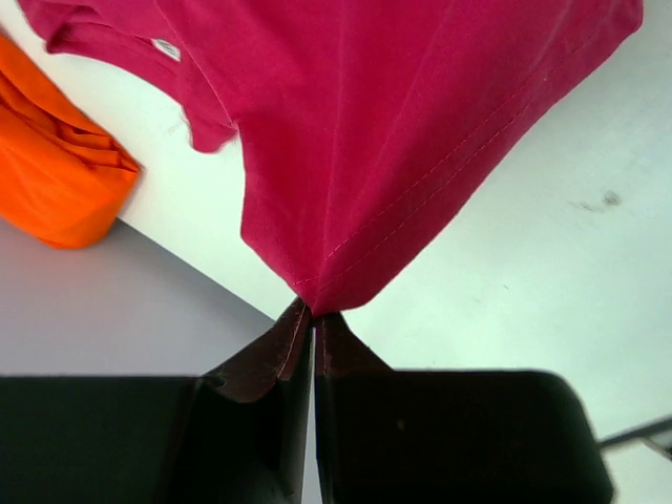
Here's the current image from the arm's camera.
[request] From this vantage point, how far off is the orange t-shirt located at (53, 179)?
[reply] The orange t-shirt located at (53, 179) appears at a camera distance of 0.357 m.
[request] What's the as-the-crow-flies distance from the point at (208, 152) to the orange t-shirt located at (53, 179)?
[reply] As the crow flies, the point at (208, 152) to the orange t-shirt located at (53, 179) is 0.155 m.
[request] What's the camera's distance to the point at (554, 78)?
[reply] From the viewpoint of this photo, the point at (554, 78) is 0.162 m away.
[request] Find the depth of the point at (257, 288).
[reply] The distance from the camera to the point at (257, 288) is 0.410 m.
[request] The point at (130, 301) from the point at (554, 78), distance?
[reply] Measured in 3D, the distance from the point at (130, 301) to the point at (554, 78) is 0.422 m.
